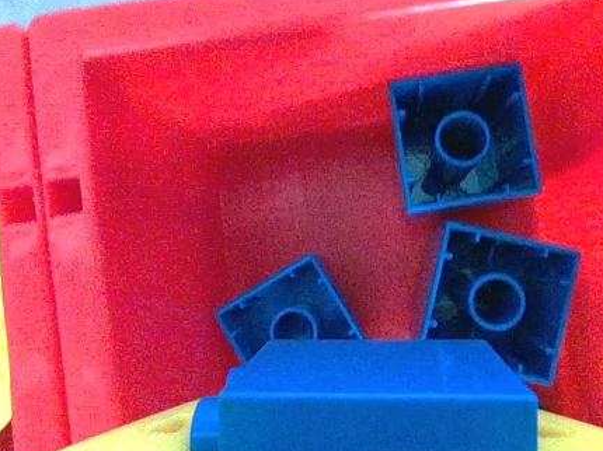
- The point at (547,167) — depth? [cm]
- Around 14.5 centimetres.
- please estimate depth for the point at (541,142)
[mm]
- Around 146 millimetres.
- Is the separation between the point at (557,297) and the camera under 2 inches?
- No.
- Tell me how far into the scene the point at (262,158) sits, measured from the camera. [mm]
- Around 175 millimetres.
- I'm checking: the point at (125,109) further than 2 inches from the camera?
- Yes.
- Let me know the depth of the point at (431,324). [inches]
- Around 4.9 inches.
